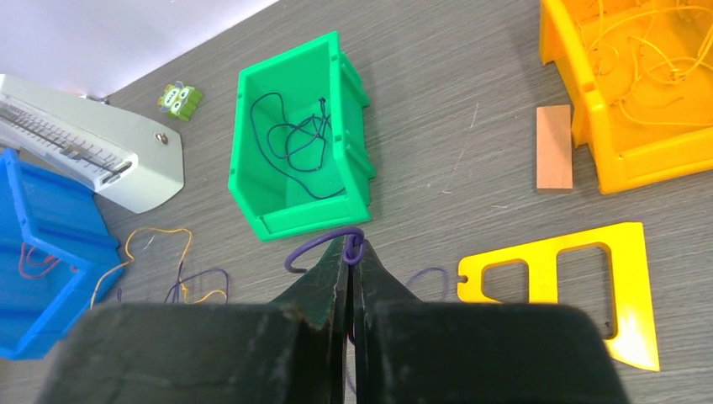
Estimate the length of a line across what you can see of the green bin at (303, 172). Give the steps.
True size ~ 18.4 cm
Opposite edges: (280, 54), (316, 230)
Size in pixels = sqrt((316 - 280)**2 + (230 - 54)**2) = 180 px
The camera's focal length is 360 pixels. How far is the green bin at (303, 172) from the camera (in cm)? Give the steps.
Distance from the camera = focal length * true size / size in pixels = 360 * 18.4 / 180 = 36.8 cm
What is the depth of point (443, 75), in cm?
37.8
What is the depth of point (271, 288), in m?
0.38
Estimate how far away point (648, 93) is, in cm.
28.8
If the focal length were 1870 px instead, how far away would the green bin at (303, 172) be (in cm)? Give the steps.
Distance from the camera = focal length * true size / size in pixels = 1870 * 18.4 / 180 = 191.2 cm
